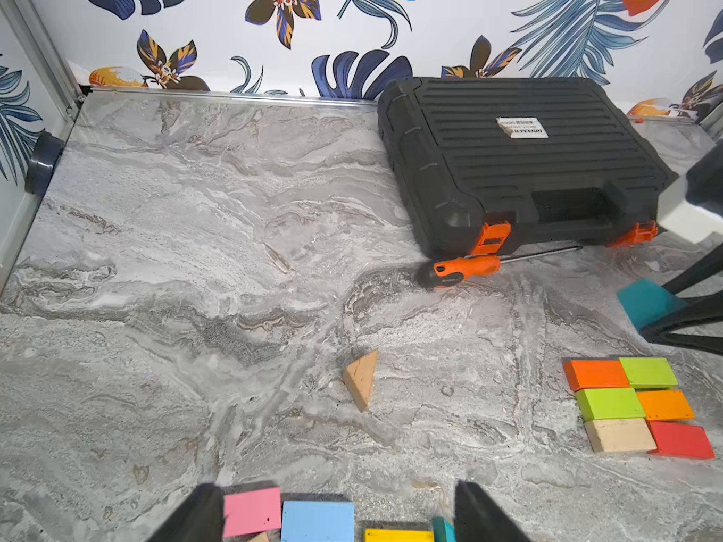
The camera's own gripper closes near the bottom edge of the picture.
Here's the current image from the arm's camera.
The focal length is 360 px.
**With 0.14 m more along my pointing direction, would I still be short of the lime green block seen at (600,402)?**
yes

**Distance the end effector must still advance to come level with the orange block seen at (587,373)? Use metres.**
Still 0.252 m.

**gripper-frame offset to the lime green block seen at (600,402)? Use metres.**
You'd move 0.275 m to the right, 0.171 m down and 0.228 m forward.

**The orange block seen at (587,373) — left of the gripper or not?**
no

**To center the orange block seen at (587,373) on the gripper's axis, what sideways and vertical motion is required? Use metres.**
The sideways and vertical offset from the gripper's axis to the orange block seen at (587,373) is 0.271 m to the right and 0.154 m down.

